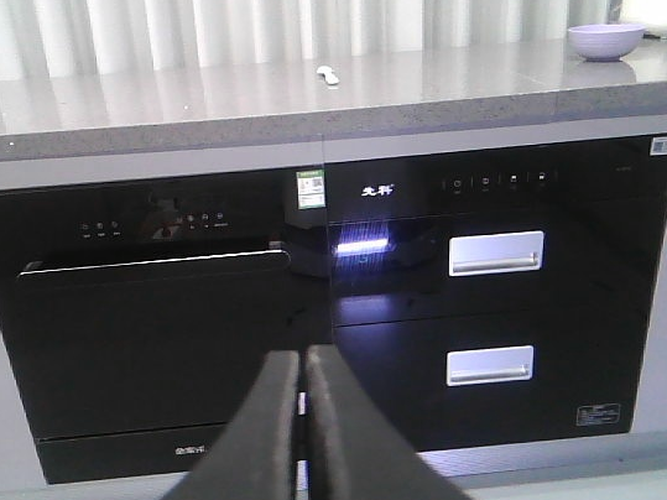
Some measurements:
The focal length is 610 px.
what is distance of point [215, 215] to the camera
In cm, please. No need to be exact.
Its depth is about 102cm.

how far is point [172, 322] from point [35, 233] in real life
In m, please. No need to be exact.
About 0.27m apart.

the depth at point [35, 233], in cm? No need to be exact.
Estimated at 99cm.

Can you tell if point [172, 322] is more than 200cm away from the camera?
no

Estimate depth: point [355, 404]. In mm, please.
Around 95mm.

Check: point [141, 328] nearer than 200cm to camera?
yes

